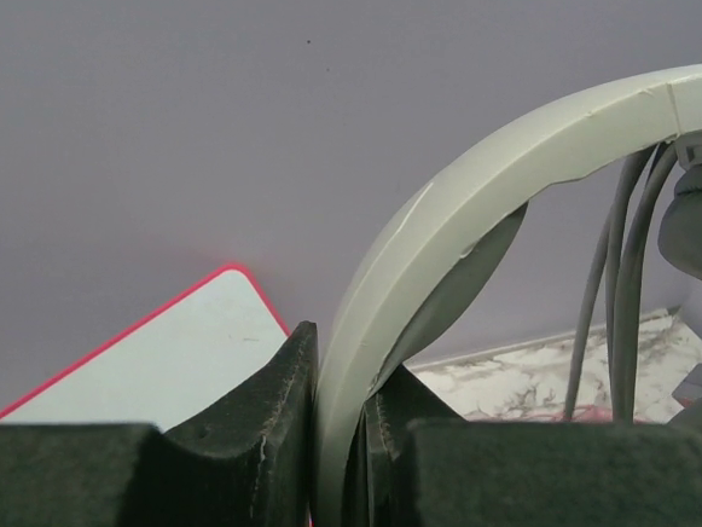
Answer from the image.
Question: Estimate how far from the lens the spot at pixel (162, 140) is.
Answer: 50.8 centimetres

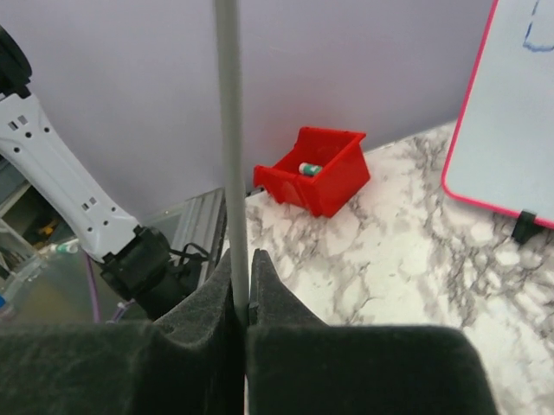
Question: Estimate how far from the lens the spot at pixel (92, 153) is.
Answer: 72.0 centimetres

